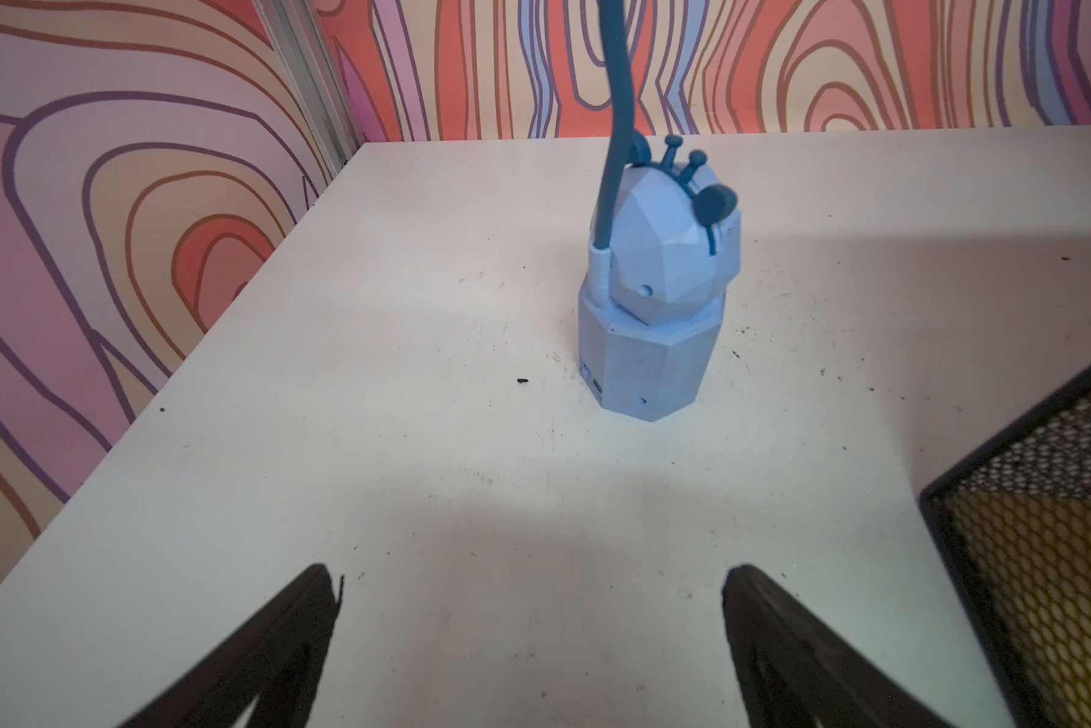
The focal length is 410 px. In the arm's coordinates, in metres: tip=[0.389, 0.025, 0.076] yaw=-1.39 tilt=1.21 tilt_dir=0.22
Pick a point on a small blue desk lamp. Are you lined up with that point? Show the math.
Small blue desk lamp: pixel (654, 316)
Where the gripper would land if lowered vertically: (544, 642)
Error right in the picture ~ 0.045 m
Error up in the picture ~ 0.079 m
Picture right, in the arm's axes = (cos(yaw), sin(yaw)) = (cos(-1.39), sin(-1.39)) = (0.180, -0.984)
Picture up, in the arm's axes = (-sin(yaw), cos(yaw)) = (0.984, 0.180)
Move = error right * picture right + error up * picture up = 0.045 * (0.180, -0.984) + 0.079 * (0.984, 0.180) = (0.086, -0.030) m
Goal = tip + move = (0.389, 0.025) + (0.086, -0.030) = (0.475, -0.005) m
Distance to move = sqrt(0.086**2 + (-0.030)**2) = 0.091 m
Lined up (within 0.02 m)? 0.091 >= 0.02, so no
